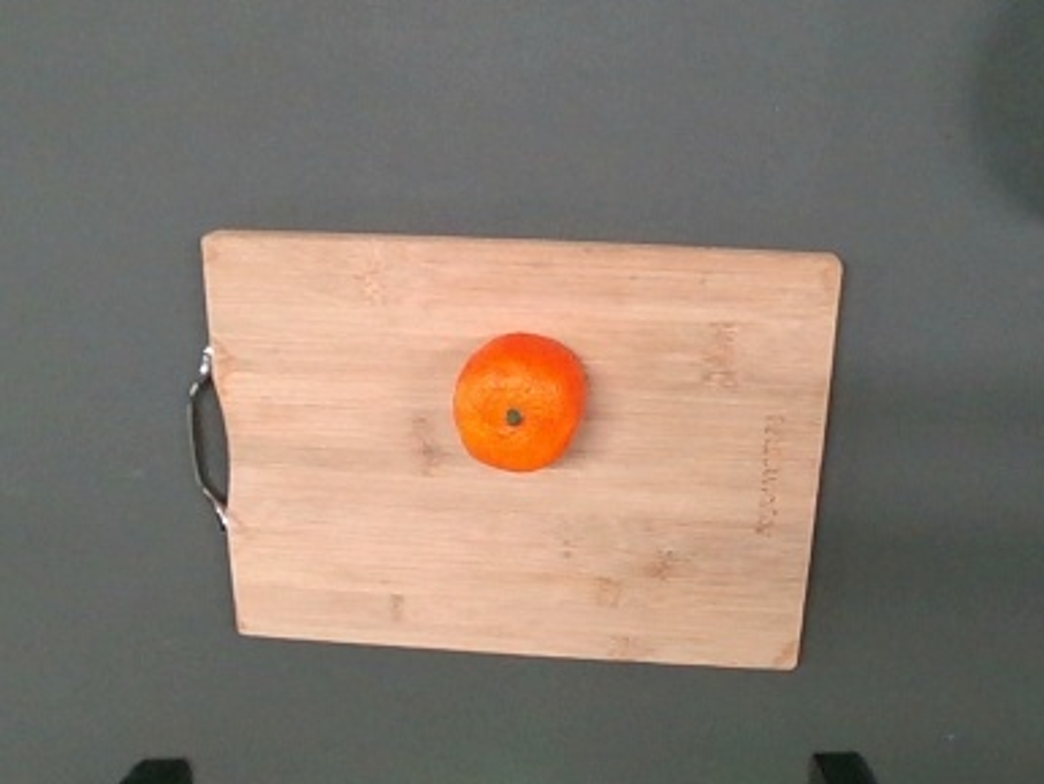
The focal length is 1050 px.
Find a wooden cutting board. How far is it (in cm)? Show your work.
Position in the image: (657, 549)
Edges: (228, 435), (821, 462)
Size in the image = √((821 - 228)² + (462 - 435)²) = 594 px
Real size ≈ 32.5 cm
Depth = focal length × real size / size in the image = 1050 × 32.5 / 594 = 57.4 cm
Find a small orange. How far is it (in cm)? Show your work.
Position in the image: (524, 386)
Edges: (497, 464), (539, 338)
Size in the image = √((539 - 497)² + (464 - 338)²) = 133 px
Real size ≈ 6.6 cm
Depth = focal length × real size / size in the image = 1050 × 6.6 / 133 = 52.1 cm
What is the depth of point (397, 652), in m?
0.630
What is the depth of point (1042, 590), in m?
0.589
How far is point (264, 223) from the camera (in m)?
0.555
